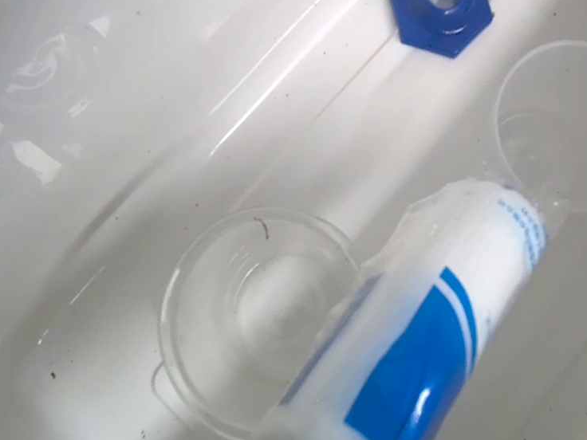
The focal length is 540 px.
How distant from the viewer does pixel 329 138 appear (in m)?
0.217

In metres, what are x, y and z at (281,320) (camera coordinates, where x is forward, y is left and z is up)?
(0.210, 0.003, -0.036)

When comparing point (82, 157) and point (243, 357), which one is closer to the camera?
point (82, 157)

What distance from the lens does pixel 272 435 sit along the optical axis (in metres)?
0.103

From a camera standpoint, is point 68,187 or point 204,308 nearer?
point 68,187

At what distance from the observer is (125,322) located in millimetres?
215

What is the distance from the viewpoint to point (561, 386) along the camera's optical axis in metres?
0.200

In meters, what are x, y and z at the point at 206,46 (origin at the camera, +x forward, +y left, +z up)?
(0.183, 0.028, 0.054)

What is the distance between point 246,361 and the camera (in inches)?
8.27

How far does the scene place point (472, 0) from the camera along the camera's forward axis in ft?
0.695

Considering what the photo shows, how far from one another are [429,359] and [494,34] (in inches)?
6.27

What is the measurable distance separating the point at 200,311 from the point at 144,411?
40 millimetres

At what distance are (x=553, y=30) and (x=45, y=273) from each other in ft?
0.738

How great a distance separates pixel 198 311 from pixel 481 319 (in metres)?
0.125

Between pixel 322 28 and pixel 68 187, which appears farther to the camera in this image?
pixel 322 28

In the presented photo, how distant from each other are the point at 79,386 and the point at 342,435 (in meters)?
0.149

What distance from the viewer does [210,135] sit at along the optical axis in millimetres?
220

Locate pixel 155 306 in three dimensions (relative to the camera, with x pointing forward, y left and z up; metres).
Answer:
(0.215, 0.051, -0.031)

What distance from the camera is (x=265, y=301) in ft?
0.694

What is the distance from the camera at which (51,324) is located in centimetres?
21.8
